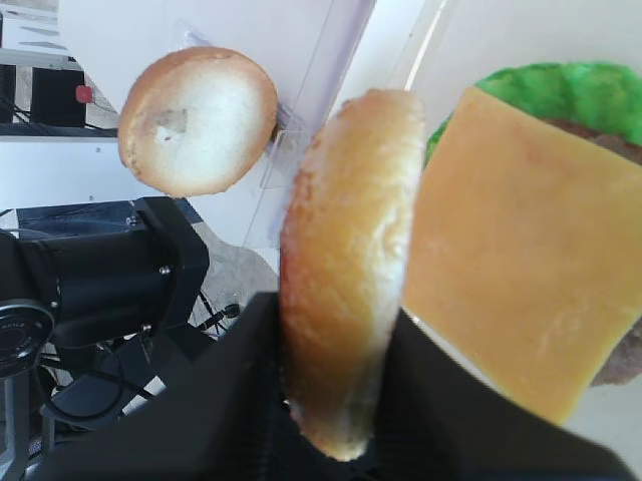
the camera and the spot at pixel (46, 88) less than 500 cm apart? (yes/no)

yes

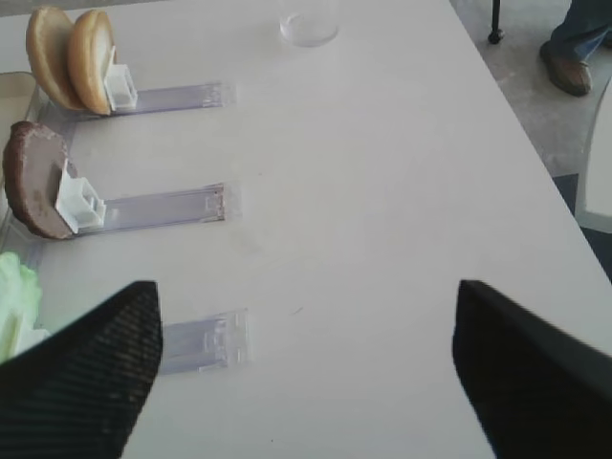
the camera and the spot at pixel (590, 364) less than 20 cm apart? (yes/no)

yes

